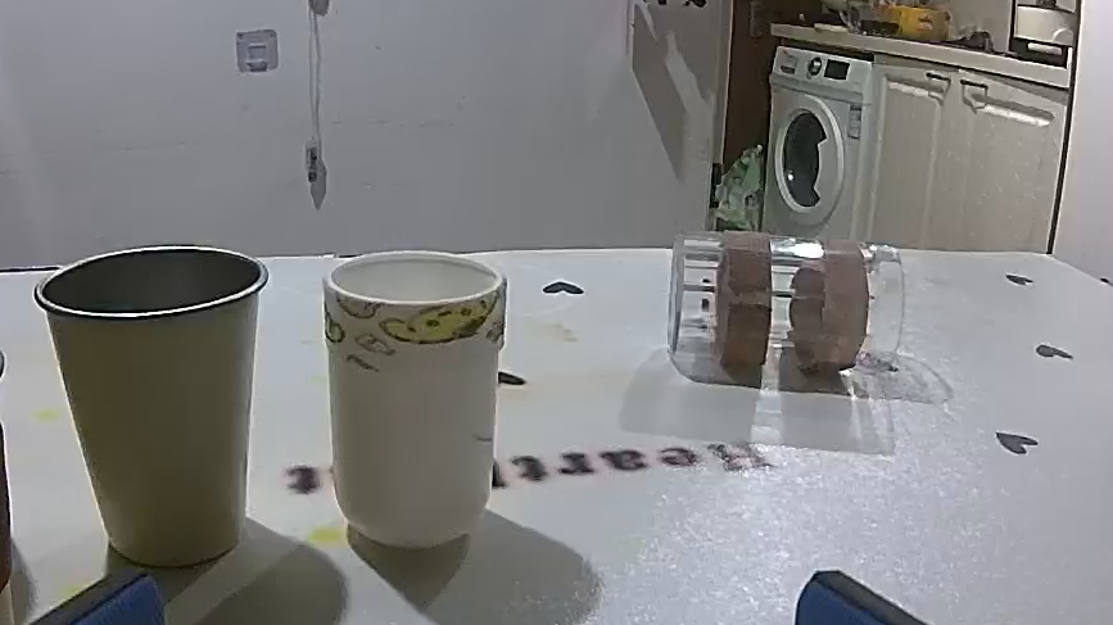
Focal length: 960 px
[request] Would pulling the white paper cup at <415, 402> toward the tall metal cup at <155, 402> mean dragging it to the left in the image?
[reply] yes
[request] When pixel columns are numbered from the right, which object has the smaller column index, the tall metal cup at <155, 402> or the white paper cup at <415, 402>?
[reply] the white paper cup
